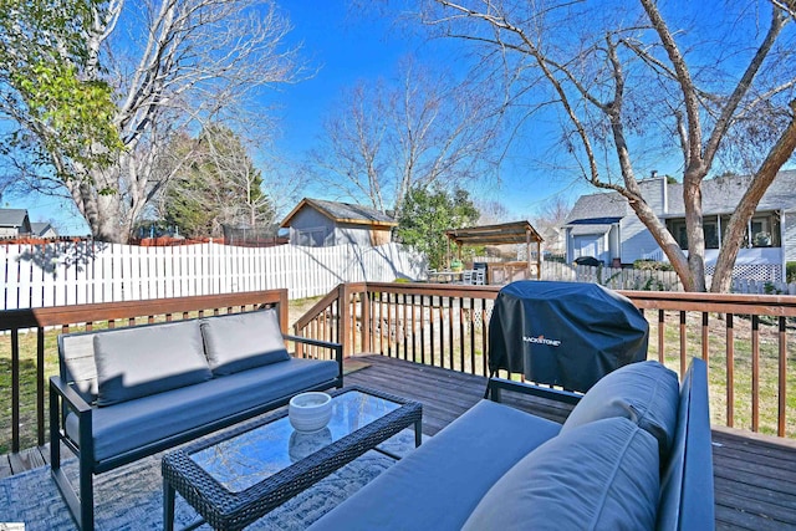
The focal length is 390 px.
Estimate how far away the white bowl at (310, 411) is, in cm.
188.9
